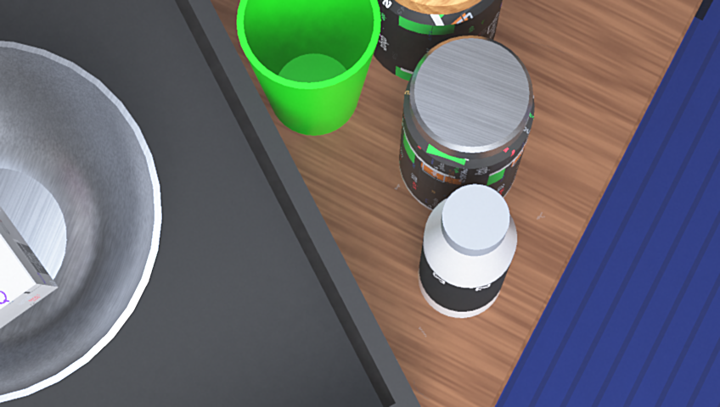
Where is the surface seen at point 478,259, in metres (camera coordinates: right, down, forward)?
(0.054, 0.025, 0.777)

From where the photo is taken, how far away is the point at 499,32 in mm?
913

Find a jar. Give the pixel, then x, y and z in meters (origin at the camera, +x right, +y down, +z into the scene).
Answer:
[464, 119], at (0.048, -0.038, 0.781)

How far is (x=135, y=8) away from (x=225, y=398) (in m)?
0.215

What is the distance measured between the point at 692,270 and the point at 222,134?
816 millimetres

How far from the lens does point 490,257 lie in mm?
779

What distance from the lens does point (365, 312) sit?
797mm

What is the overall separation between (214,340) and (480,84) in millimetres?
196

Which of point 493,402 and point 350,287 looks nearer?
point 350,287

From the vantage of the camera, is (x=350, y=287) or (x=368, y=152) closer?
(x=350, y=287)

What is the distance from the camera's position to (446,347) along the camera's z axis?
86.9 centimetres

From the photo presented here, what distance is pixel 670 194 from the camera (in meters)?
1.628

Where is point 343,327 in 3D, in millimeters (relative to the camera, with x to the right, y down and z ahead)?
(-8, 63, 864)

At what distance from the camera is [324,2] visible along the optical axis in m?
0.850

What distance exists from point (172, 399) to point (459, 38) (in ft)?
0.764

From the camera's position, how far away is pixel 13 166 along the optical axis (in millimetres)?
886

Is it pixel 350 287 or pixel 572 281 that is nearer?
pixel 350 287

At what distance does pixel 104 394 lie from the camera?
0.859 m
